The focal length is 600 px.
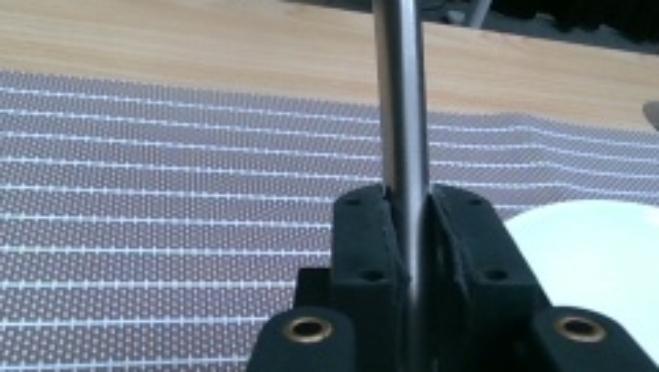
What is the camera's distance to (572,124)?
0.30m

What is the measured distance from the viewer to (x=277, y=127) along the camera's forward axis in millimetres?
240

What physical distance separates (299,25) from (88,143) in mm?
138

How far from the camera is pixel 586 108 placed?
31.7cm

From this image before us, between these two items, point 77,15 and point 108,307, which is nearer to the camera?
point 108,307

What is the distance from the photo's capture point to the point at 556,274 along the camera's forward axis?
19.8 cm

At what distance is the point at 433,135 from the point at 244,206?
99 mm

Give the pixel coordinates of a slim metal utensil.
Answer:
(397,53)

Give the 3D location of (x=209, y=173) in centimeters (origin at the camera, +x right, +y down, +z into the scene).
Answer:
(-4.2, -0.4, 21.0)

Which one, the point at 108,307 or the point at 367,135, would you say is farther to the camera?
the point at 367,135

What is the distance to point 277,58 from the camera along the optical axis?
278 mm

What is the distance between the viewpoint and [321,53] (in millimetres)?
292

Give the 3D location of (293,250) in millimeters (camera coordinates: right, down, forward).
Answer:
(-11, 21, 192)

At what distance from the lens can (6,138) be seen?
20.0 cm

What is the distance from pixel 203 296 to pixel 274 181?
2.25 inches

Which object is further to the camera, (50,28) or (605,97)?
(605,97)

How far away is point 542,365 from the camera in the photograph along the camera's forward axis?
0.07 meters

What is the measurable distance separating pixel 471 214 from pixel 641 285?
0.15 m
